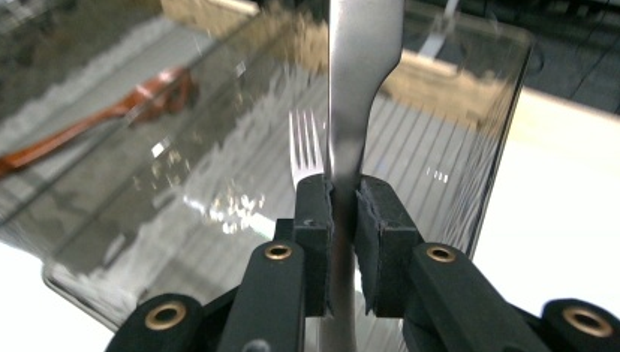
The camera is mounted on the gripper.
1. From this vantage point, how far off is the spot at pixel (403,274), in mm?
Close to 75mm.
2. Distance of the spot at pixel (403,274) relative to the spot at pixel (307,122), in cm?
I'd say 21.1cm.
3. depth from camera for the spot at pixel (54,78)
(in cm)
28.0cm from the camera.
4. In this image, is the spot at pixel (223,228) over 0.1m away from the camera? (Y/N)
Y
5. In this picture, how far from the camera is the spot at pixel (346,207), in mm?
The spot at pixel (346,207) sits about 98mm away.
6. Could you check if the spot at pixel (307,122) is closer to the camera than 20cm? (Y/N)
N
